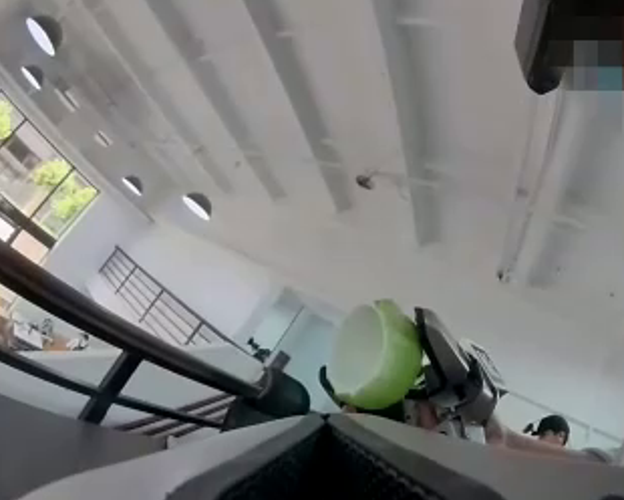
- lens-to-cabbage at (375, 351) distance (feet): 0.7
- line length the point at (67, 422) to the cabbage at (375, 351) (feet): 2.5
- deeper object, the point at (465, 142) vs the point at (67, 422): point at (465, 142)
- farther from camera (the point at (304, 347) vs the point at (240, 21)): point at (304, 347)
